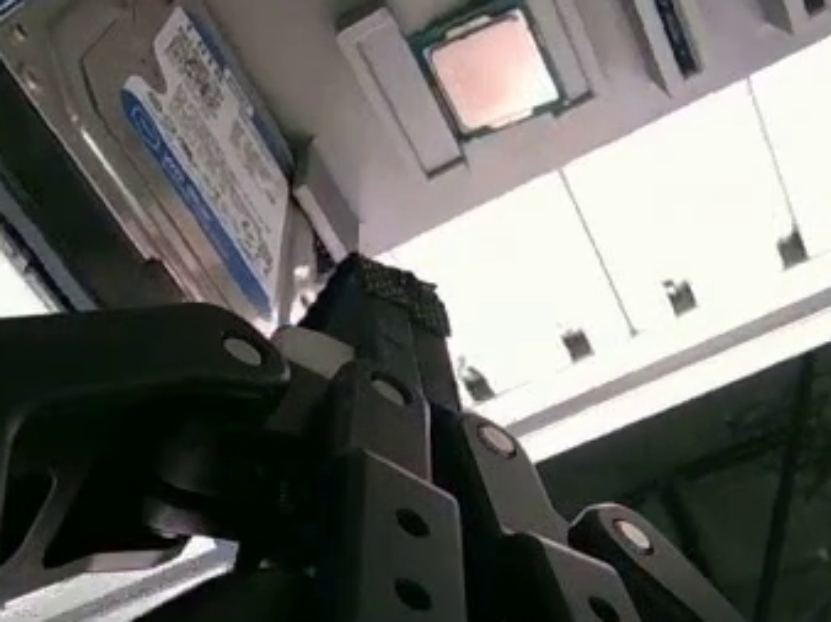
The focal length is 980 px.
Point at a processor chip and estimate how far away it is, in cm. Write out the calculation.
Pixel: (497, 84)
Opposite edges: (441, 94), (542, 49)
Span in the image = √((542 − 441)² + (94 − 49)²) = 111 px
Real span ≈ 3.2 cm
Depth = focal length × real span / span in the image = 980 × 3.2 / 111 = 28.3 cm
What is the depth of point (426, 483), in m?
0.102
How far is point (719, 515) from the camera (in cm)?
138.5
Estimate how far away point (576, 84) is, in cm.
29.4
